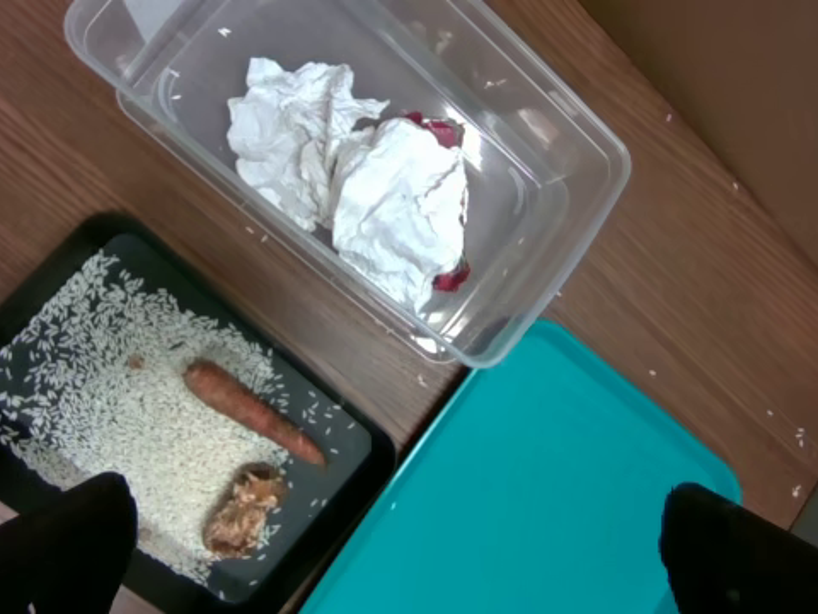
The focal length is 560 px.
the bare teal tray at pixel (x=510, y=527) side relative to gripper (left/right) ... right
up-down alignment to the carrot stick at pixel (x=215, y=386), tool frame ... down: 5.7 in
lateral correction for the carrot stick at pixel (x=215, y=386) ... left
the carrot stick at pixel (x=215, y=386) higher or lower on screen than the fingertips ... higher
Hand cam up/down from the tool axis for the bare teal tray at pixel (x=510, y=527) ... down
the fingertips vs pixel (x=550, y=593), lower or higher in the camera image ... higher
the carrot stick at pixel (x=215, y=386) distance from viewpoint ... 15.1 in
